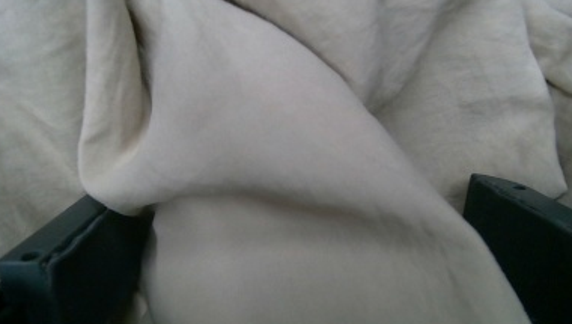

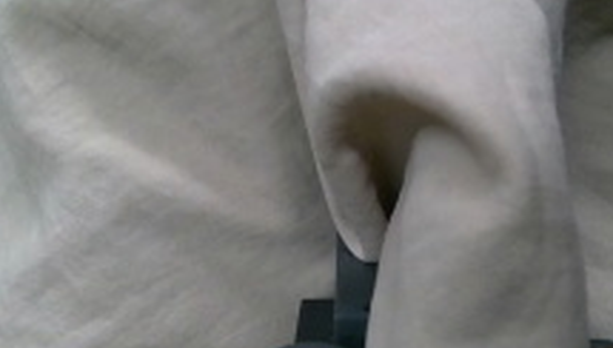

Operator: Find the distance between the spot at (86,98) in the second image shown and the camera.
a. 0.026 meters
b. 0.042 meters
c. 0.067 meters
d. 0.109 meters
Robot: d
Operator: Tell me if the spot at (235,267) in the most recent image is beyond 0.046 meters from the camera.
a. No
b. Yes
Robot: b
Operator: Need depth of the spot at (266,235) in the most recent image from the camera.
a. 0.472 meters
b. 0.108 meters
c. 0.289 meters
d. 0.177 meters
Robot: b
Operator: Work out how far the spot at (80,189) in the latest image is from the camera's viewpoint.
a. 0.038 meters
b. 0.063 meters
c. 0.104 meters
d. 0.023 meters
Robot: c
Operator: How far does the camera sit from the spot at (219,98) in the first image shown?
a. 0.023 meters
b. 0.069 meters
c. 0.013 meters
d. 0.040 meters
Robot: b
